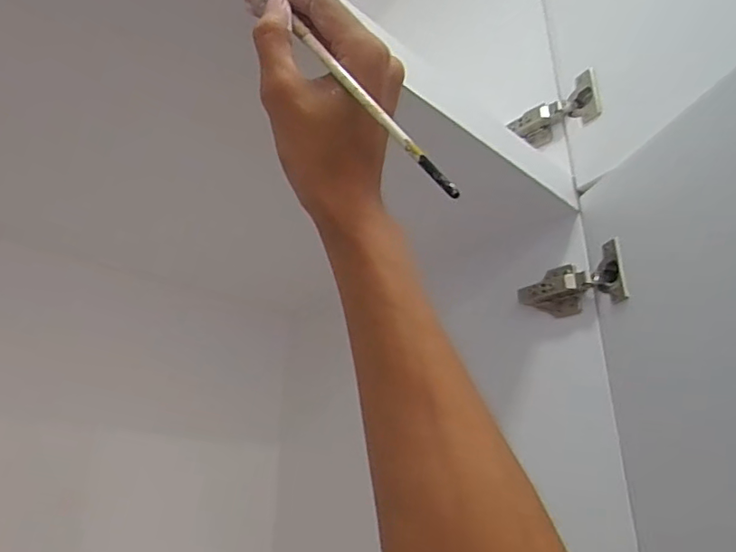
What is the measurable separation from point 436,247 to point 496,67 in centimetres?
24.6

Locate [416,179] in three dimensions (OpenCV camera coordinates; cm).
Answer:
(6.4, -12.5, 71.1)

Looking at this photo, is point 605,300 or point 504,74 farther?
point 504,74

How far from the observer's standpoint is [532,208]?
24.90 inches

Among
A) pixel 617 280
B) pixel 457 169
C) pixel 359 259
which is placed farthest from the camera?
pixel 457 169

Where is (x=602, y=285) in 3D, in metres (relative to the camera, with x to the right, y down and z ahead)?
(0.231, 0.009, 0.550)

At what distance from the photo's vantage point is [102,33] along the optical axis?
0.668 meters

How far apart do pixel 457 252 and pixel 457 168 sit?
104 millimetres

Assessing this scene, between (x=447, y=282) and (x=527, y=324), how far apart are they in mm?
115

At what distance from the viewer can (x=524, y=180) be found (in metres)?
0.641

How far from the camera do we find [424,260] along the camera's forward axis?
2.304 feet

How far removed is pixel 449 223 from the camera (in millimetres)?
692

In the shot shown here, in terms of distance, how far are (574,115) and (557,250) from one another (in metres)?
0.155

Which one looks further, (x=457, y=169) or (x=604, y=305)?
(x=457, y=169)

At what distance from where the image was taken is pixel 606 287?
54.2 centimetres

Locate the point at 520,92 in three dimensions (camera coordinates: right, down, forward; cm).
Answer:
(18.9, -22.6, 68.3)

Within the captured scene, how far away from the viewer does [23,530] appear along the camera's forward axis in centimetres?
62.6

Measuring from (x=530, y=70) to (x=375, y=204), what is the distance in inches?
19.22

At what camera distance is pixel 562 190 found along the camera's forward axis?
611mm

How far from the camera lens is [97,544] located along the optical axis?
677mm

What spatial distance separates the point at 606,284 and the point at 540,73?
0.292m

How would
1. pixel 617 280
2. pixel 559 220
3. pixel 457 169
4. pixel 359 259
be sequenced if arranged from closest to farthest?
pixel 359 259
pixel 617 280
pixel 559 220
pixel 457 169

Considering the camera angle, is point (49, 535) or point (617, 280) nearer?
point (617, 280)
